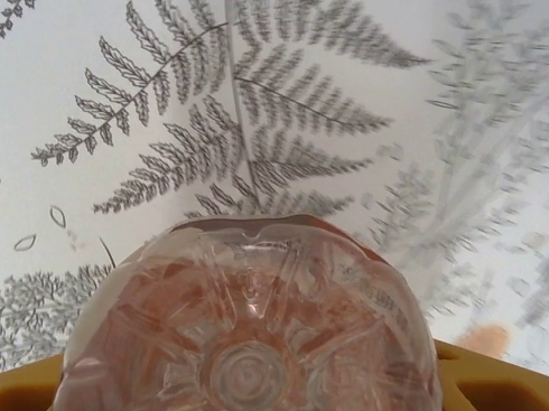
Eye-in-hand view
Along the depth axis, the spot at pixel (522, 243) lies beyond the spot at pixel (126, 215) by 5 centimeters.
Along the depth axis, the spot at pixel (491, 76) lies beyond the spot at pixel (42, 145) by 2 centimeters.
From the look of it, the spot at pixel (175, 73) is 10 centimeters from the camera.
In this image, the depth of the spot at pixel (174, 132) is roughly 11 centimeters.
The spot at pixel (175, 73) lies at a distance from the spot at pixel (491, 76) of about 9 centimeters.
Seen from the camera, the spot at pixel (290, 185) lies at a depth of 13 centimeters.
